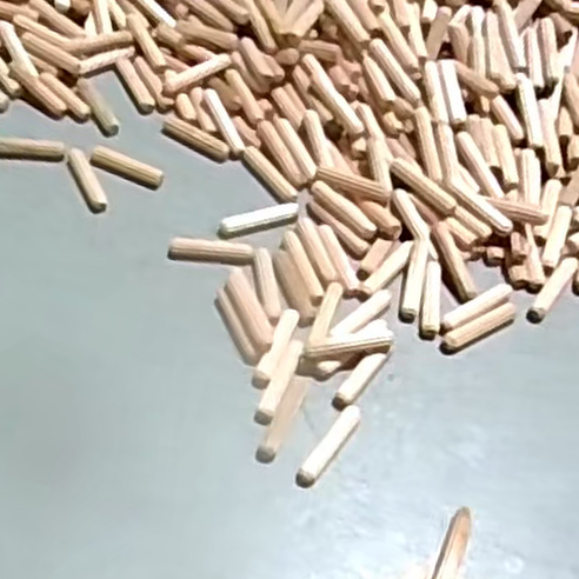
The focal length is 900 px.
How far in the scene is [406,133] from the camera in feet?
1.130

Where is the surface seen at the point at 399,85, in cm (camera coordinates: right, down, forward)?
(4.1, -7.6, 34.7)

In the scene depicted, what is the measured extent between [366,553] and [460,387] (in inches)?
2.65

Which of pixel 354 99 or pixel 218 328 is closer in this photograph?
pixel 218 328

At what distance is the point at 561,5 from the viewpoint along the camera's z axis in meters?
0.375

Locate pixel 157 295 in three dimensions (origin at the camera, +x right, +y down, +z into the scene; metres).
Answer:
(-0.046, 0.002, 0.310)

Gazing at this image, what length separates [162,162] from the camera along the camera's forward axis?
1.130 ft

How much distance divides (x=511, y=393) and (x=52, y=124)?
20.2cm

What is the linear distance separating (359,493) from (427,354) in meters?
0.057

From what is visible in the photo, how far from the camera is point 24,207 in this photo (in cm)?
32.9

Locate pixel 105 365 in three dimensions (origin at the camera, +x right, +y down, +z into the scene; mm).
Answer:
(-61, 25, 292)

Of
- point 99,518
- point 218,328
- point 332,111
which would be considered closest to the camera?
point 99,518

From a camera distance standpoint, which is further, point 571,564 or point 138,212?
point 138,212

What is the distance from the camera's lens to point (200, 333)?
0.302 metres

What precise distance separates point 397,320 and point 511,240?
52 millimetres

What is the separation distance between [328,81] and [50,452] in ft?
0.578

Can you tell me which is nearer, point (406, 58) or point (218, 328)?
point (218, 328)

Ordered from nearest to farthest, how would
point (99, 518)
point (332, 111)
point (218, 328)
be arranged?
point (99, 518) → point (218, 328) → point (332, 111)

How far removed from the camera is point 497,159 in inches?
13.52

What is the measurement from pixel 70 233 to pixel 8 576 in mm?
127

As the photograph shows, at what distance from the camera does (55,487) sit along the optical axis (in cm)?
26.7

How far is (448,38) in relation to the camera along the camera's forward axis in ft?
1.207

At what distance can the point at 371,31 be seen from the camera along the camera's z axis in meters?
0.355
